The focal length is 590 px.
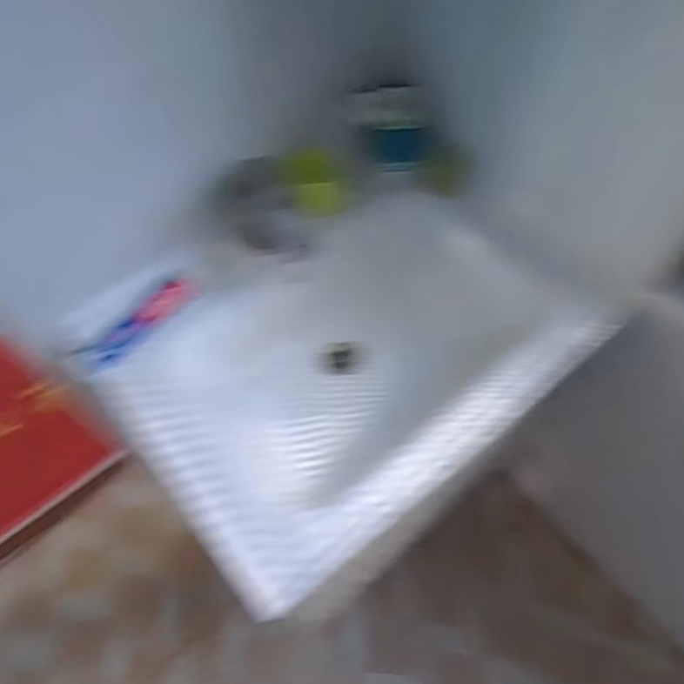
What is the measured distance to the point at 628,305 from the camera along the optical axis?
79.6cm

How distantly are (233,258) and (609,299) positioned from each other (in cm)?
51.8

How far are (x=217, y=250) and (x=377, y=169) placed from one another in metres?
0.274

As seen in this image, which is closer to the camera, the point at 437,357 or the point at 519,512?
the point at 437,357

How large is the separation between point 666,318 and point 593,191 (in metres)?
0.196

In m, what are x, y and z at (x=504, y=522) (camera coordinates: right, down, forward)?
(0.365, 0.406, 1.328)

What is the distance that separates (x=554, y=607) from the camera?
4.164 ft

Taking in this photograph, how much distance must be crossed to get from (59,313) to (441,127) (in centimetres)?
58.9

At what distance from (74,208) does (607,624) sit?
1.257 metres

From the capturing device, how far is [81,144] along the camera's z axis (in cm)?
76.4

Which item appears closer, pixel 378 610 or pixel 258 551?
pixel 258 551

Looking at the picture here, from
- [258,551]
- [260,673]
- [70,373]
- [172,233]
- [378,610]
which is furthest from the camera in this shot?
[378,610]

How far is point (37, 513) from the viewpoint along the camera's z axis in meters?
1.409

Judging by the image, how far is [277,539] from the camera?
0.624 m

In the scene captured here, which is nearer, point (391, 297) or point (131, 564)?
point (391, 297)

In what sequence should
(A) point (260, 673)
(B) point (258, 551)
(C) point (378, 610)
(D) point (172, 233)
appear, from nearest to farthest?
(B) point (258, 551), (D) point (172, 233), (A) point (260, 673), (C) point (378, 610)

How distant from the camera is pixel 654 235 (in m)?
0.757

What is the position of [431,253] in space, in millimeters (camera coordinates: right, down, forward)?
(138, -136, 912)

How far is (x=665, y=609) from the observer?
1161 millimetres

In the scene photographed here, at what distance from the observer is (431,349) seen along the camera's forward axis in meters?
0.931

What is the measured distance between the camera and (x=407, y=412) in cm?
92.6

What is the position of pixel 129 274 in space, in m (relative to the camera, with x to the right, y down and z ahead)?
(-0.294, -0.093, 0.817)

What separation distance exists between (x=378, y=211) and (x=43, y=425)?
3.563 ft
